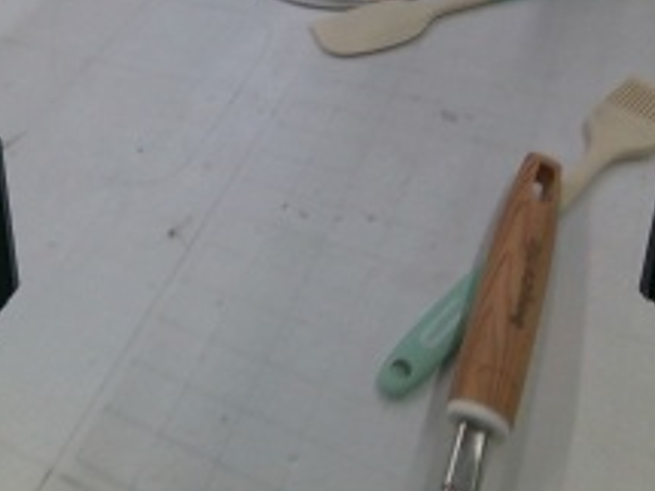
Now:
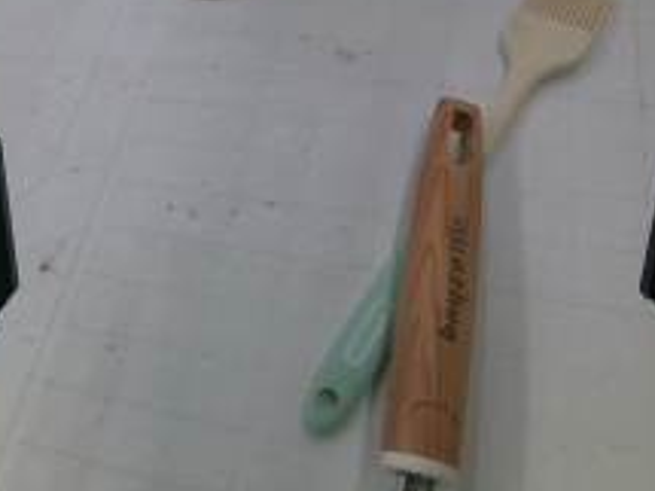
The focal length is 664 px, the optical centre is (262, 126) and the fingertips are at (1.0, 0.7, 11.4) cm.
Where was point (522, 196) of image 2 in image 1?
[590, 247]
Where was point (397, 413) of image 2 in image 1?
[465, 373]
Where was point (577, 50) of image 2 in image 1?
[652, 140]
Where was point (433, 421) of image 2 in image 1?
[495, 382]
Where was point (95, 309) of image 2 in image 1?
[211, 272]
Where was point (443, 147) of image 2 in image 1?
[527, 187]
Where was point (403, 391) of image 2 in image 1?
[472, 358]
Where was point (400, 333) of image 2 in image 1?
[473, 322]
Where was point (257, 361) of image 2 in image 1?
[343, 333]
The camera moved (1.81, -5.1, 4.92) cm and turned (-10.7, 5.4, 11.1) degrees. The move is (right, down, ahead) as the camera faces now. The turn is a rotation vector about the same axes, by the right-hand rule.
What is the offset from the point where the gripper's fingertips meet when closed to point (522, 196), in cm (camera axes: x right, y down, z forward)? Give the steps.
Same point in image 1: (590, 247)
Lens distortion: small
With the camera's turn undone = (590, 247) rotated by (10.7, -5.4, -11.1) degrees = (518, 64)
Disparity in y = 64 - 196 = -132 px
Pixels from centre = 64 - 126 = -62 px
Depth = (focal length * move down - pixels from centre * move ahead) / disparity = (664 * (-5.1) - (-62) * 4.92) / (-132) = (-3386.4 - (-305.04)) / (-132) = -3081.36 / (-132) = 23.3 cm
Right of the camera = (x - centre x) * depth / focal length = (522 - 262) * 23.3 / 664 = 9.1 cm
Down from the camera = (y - centre y) * depth / focal length = (196 - 126) * 23.3 / 664 = 2.5 cm
Offset = (right, down, depth) - fingertips = (9.1, 2.5, 23.3) - (1.0, 0.7, 11.4) = (8.1, 1.8, 11.9) cm
Would the fingertips close on that exact spot? no
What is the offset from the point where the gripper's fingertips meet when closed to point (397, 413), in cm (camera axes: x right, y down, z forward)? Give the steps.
Same point in image 1: (465, 373)
Lens distortion: small
With the camera's turn undone = (465, 373) rotated by (10.7, -5.4, -11.1) degrees = (420, 202)
Disparity in y = 202 - 413 = -211 px
Pixels from centre = 202 - 126 = 76 px
Depth = (focal length * move down - pixels from centre * move ahead) / disparity = (664 * (-5.1) - 76 * 4.92) / (-211) = (-3386.4 - 373.92) / (-211) = -3760.32 / (-211) = 17.8 cm
Right of the camera = (x - centre x) * depth / focal length = (397 - 262) * 17.8 / 664 = 3.6 cm
Down from the camera = (y - centre y) * depth / focal length = (413 - 126) * 17.8 / 664 = 7.7 cm
Offset = (right, down, depth) - fingertips = (3.6, 7.7, 17.8) - (1.0, 0.7, 11.4) = (2.6, 7.0, 6.4) cm
Would the fingertips close on that exact spot? no
